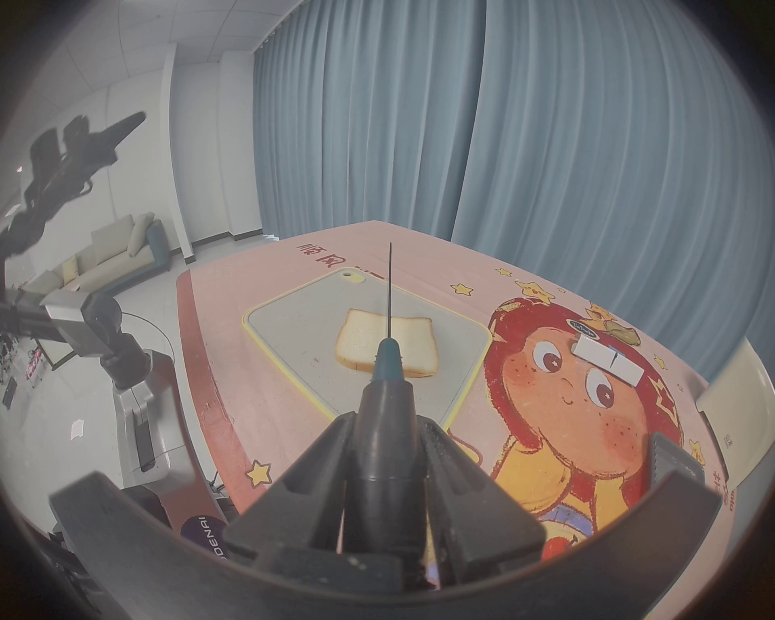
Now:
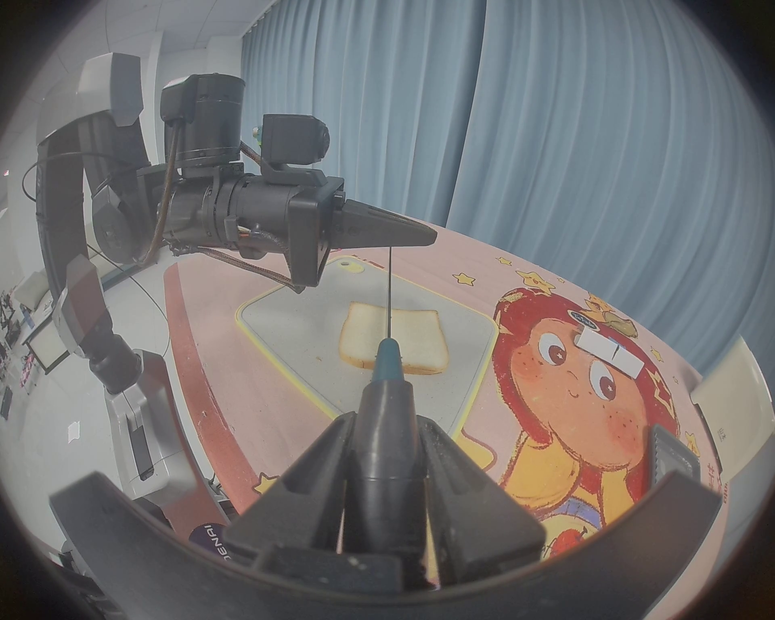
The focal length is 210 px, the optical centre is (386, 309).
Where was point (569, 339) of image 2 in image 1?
[566, 347]
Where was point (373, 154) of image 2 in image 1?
[381, 169]
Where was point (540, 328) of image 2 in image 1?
[536, 336]
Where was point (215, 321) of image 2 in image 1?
[223, 324]
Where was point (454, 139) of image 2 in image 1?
[458, 154]
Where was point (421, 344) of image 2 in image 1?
[412, 348]
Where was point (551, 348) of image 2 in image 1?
[546, 355]
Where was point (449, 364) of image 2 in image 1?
[438, 369]
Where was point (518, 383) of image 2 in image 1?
[509, 389]
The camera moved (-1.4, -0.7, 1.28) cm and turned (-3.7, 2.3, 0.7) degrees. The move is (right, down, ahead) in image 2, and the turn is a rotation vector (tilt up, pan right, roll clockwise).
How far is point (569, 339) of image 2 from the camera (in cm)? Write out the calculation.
Same point in image 1: (566, 347)
Lens distortion: too large to triangulate
Depth ≈ 23.1 cm
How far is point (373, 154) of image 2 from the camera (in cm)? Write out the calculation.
Same point in image 1: (381, 169)
Lens distortion: too large to triangulate
Depth ≈ 108.8 cm
